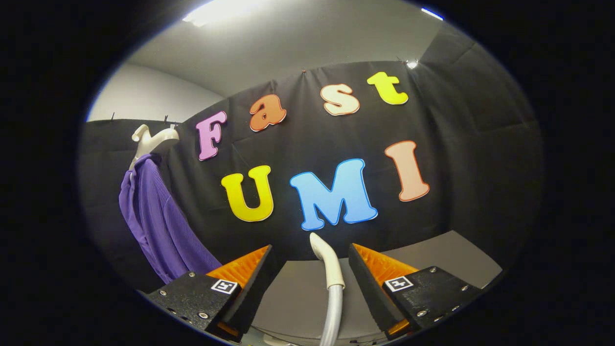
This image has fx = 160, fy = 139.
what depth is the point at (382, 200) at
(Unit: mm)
603
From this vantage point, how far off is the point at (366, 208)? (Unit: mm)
617
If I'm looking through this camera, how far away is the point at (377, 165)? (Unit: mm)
624
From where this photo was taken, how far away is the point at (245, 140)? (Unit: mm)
813
